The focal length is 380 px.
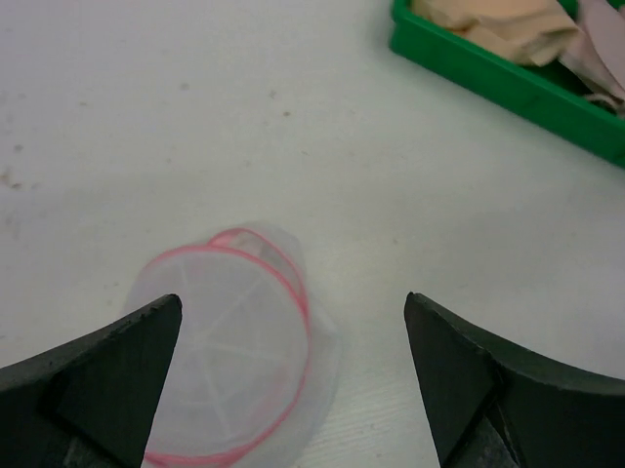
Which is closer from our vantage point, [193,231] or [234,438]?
[234,438]

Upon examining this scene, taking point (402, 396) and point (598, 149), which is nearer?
point (402, 396)

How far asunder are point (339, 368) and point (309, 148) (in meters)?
0.217

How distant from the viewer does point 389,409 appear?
0.344 m

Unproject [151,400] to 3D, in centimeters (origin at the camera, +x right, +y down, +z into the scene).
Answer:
(-5.3, 5.2, 12.0)

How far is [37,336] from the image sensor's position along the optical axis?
0.314 metres

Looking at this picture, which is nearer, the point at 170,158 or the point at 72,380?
the point at 72,380

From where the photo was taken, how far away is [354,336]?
0.354 meters

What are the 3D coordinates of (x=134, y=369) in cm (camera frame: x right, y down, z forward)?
(-5.3, 3.8, 10.8)

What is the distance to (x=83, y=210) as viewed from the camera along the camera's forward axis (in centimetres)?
34.4

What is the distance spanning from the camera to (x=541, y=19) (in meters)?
0.408

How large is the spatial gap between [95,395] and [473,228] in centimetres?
38.1

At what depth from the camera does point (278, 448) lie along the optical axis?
32.2 cm

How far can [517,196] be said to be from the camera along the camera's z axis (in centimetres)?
41.7

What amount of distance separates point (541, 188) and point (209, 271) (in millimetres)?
369

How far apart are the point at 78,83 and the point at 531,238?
49.3 centimetres

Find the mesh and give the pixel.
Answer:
[229, 352]

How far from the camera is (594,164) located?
1.455 feet
